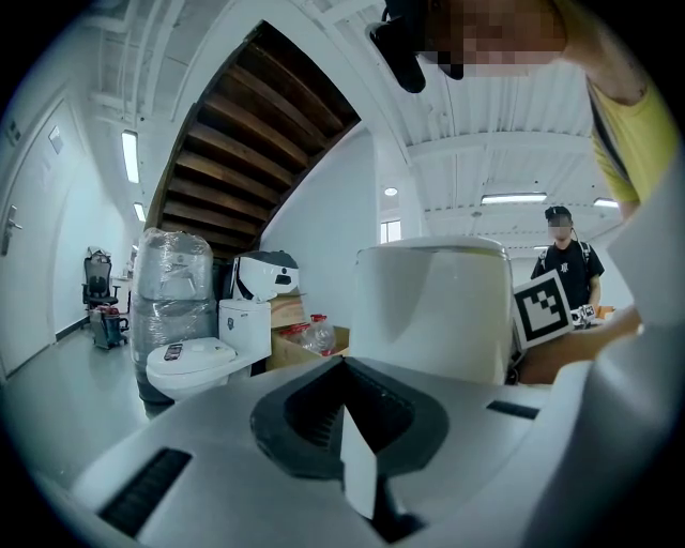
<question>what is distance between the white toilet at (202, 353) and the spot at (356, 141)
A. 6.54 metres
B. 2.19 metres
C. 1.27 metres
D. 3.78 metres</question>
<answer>B</answer>
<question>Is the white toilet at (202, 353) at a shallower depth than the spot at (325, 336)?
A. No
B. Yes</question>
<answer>B</answer>
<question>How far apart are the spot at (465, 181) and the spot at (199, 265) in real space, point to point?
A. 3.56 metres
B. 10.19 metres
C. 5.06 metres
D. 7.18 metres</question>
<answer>A</answer>
